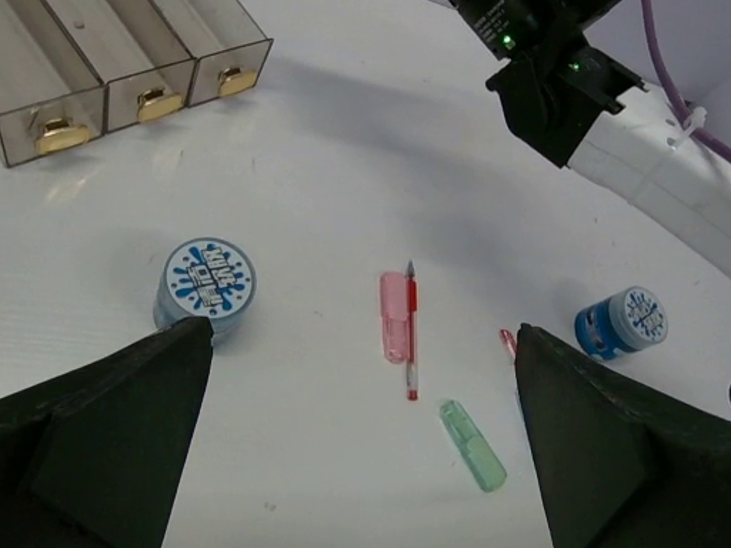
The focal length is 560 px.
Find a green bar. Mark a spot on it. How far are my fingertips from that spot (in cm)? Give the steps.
Where the fingertips would meet: at (359, 334), depth ≈ 14.9 cm
Green bar: at (488, 473), depth ≈ 49.1 cm
Forward = object depth - fingertip depth = 49.1 - 14.9 = 34.2 cm
Right of the fingertips ≈ 9.9 cm
Down from the fingertips ≈ 16.0 cm
Straight-line distance = sqrt(forward^2 + right^2 + down^2) = sqrt(34.2^2 + 9.9^2 + 16.0^2) = 39.0 cm
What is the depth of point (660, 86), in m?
0.922
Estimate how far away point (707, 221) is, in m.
0.356
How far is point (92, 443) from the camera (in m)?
0.091
